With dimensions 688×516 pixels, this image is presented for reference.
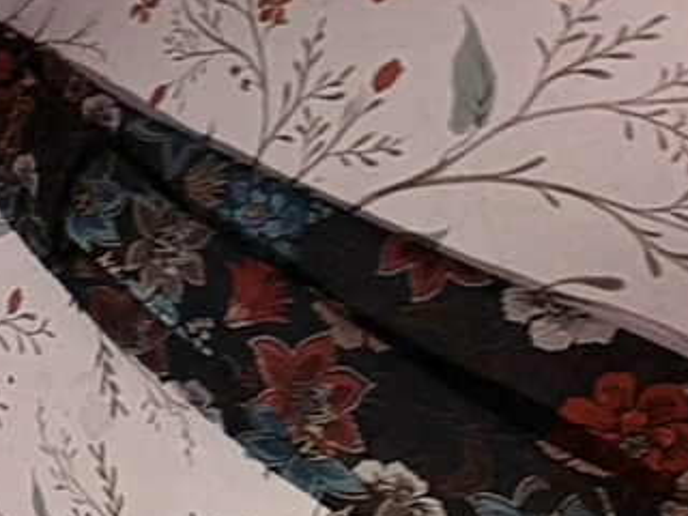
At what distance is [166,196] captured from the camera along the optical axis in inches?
8.03

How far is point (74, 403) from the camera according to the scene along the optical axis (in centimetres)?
23.9

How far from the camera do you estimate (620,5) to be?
6.00 inches

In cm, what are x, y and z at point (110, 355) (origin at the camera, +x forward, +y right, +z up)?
(23.0, -7.6, -3.2)

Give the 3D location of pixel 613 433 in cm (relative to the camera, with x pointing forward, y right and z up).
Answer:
(14.2, 5.5, -3.7)

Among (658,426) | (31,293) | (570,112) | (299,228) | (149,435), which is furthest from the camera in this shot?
(31,293)

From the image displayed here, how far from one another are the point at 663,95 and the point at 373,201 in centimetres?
7.5

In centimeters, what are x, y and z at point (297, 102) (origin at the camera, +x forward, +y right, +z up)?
(19.7, -1.3, 4.2)

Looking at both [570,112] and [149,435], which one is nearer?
[570,112]

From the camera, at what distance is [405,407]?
6.33 inches

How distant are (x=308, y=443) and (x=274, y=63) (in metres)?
0.10

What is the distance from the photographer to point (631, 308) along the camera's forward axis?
5.83 inches

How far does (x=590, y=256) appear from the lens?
0.504 ft

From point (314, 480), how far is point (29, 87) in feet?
0.57

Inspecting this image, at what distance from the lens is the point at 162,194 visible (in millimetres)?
203

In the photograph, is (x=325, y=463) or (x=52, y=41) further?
(x=52, y=41)

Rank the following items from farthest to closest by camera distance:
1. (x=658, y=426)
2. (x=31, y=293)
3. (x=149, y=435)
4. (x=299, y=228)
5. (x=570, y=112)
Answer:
(x=31, y=293), (x=149, y=435), (x=299, y=228), (x=570, y=112), (x=658, y=426)

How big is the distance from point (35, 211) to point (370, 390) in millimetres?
136

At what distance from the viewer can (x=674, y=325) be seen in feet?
0.47

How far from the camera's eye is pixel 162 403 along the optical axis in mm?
216

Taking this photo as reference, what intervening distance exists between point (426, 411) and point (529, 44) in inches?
3.46

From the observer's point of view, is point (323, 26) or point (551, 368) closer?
point (551, 368)

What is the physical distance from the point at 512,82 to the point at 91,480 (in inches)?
7.26
